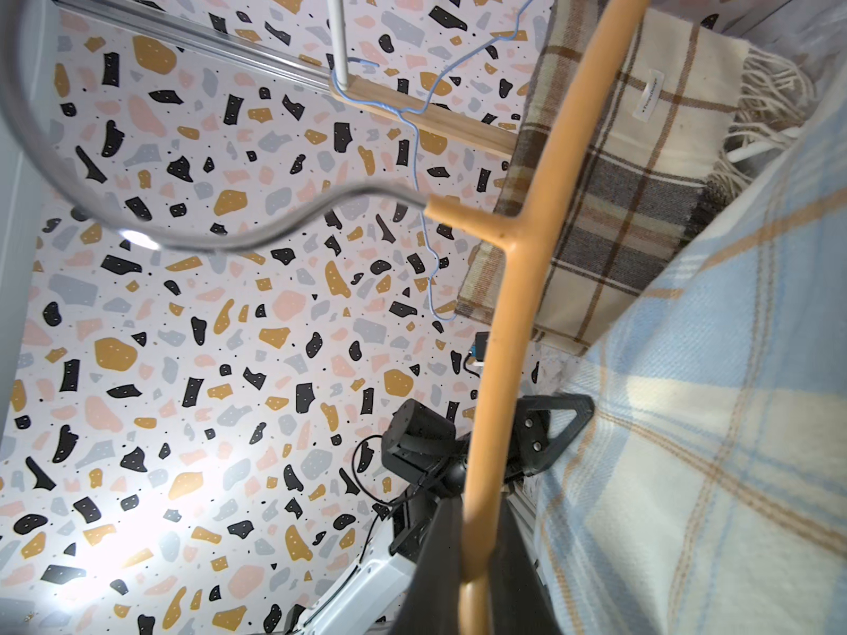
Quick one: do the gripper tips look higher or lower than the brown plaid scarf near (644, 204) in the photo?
The gripper tips are lower in the photo.

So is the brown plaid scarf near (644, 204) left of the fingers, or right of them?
I'd say right.

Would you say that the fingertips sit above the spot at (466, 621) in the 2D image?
Yes.

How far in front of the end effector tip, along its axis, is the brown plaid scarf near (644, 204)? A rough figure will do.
Something like 39 cm.

